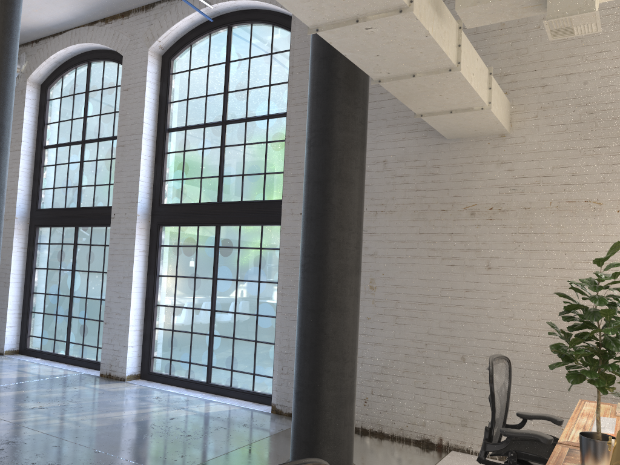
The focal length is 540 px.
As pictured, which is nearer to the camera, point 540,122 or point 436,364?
point 540,122

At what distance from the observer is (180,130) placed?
7.72 m

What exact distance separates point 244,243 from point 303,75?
222 cm

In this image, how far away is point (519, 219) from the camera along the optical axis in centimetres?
493

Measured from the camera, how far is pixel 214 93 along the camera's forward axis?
293 inches

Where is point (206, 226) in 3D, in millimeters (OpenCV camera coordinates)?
(-1416, -200, 7323)

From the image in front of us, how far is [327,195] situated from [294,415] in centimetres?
182

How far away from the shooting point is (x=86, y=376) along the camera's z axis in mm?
7625

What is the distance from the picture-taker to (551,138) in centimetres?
484

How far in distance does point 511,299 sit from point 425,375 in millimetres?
1118

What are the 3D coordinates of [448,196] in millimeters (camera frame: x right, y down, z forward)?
(1364, -437, 5294)

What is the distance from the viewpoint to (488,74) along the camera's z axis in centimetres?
430

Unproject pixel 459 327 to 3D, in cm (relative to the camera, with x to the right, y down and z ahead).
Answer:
(143, 83, 513)

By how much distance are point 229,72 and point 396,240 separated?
3.54 metres

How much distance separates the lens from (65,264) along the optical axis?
349 inches

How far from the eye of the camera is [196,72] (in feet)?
25.1

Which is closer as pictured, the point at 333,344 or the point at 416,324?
the point at 333,344

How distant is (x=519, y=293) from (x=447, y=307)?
2.25ft

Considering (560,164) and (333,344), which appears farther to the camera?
(560,164)

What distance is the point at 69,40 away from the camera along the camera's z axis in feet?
28.8

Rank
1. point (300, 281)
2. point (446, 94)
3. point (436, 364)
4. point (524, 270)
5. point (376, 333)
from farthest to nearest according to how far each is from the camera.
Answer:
point (376, 333) → point (436, 364) → point (524, 270) → point (300, 281) → point (446, 94)

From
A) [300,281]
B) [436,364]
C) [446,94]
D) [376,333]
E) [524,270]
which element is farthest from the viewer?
[376,333]

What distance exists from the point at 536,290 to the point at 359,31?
2.96 m
